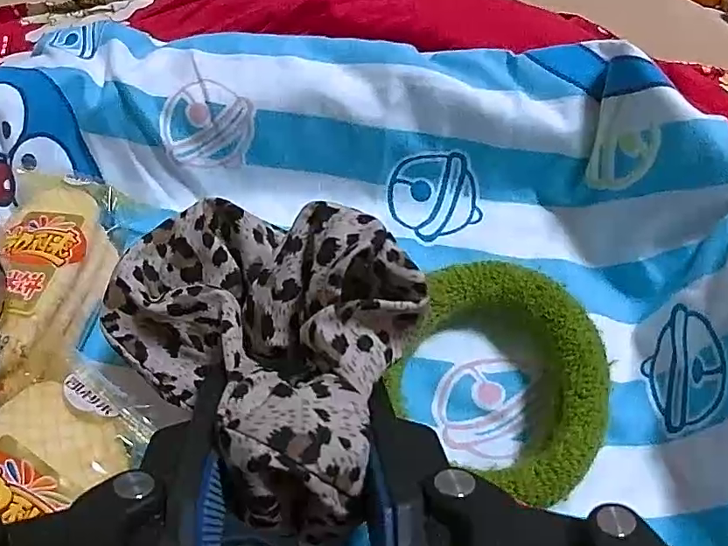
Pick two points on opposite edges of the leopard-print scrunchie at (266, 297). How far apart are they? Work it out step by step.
Physical size ≈ 4.8 cm
Edges: (218, 403), (410, 257)
Size in the image = sqrt((410 - 218)^2 + (403 - 257)^2) = 241 px
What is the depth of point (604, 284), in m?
0.166
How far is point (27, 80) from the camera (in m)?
0.196
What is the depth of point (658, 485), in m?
0.118
